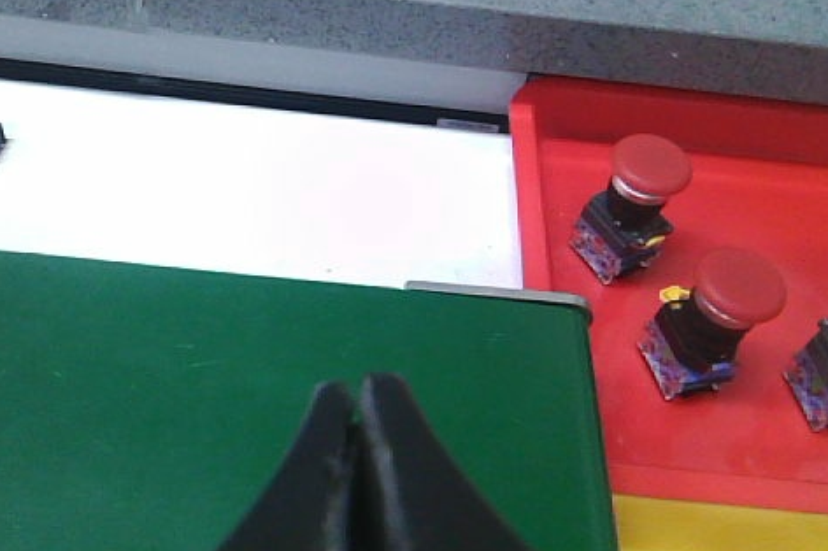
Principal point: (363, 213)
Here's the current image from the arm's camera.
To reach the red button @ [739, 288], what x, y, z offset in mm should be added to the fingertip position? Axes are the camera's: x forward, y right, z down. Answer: (244, 157, 0)
